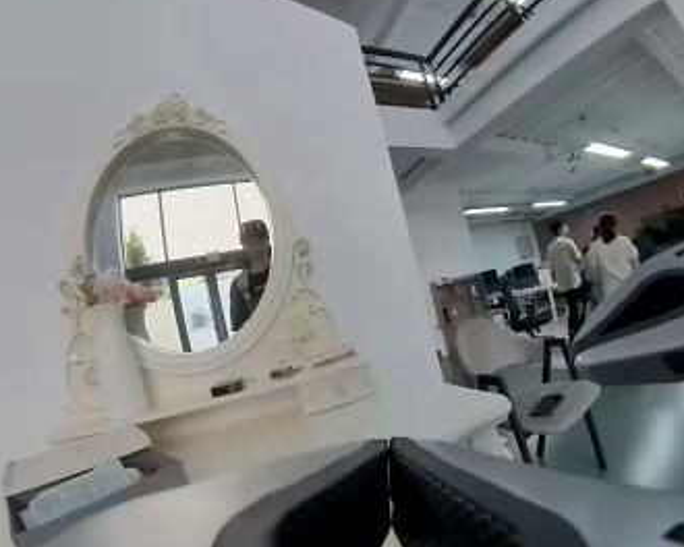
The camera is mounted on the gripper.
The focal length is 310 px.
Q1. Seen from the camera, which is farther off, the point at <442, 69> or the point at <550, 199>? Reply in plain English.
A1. Between the point at <442, 69> and the point at <550, 199>, the more distant from the lens is the point at <550, 199>.

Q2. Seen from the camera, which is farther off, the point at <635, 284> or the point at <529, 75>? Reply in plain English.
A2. Between the point at <635, 284> and the point at <529, 75>, the more distant from the lens is the point at <529, 75>.

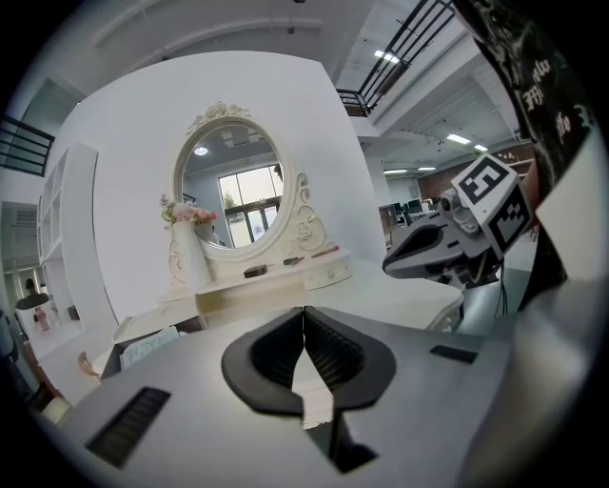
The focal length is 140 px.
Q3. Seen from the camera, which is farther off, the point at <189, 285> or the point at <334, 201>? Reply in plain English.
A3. Between the point at <189, 285> and the point at <334, 201>, the more distant from the lens is the point at <334, 201>.

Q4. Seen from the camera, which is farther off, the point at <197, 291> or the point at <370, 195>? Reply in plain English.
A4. Between the point at <197, 291> and the point at <370, 195>, the more distant from the lens is the point at <370, 195>.

